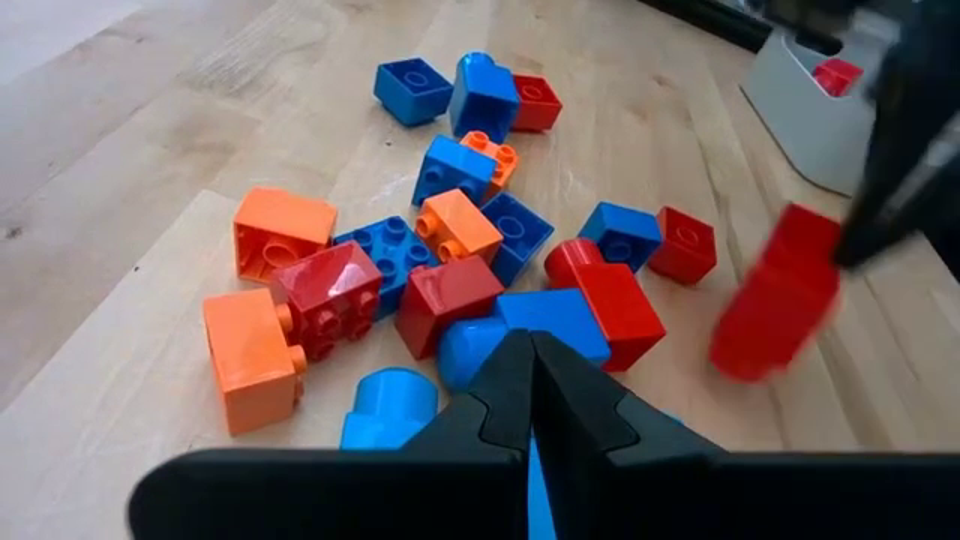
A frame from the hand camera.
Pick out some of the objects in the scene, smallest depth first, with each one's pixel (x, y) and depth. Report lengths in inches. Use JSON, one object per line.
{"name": "orange toy brick", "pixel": [258, 377], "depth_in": 5.3}
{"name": "blue toy brick", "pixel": [392, 405], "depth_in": 5.6}
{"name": "orange toy brick", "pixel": [273, 227], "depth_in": 6.6}
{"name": "blue toy brick", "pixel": [464, 347], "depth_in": 6.6}
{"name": "blue toy brick", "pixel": [566, 314], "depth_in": 7.2}
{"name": "blue toy brick", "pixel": [390, 243], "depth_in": 7.6}
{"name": "orange toy brick", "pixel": [449, 222], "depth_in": 7.8}
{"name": "blue toy brick", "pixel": [447, 164], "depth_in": 8.6}
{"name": "blue toy brick", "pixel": [524, 233], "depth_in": 9.0}
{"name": "blue toy brick", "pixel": [629, 236], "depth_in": 9.1}
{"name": "orange toy brick", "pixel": [506, 158], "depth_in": 9.9}
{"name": "blue toy brick", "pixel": [411, 90], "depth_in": 10.6}
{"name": "blue toy brick", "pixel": [485, 98], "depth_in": 10.6}

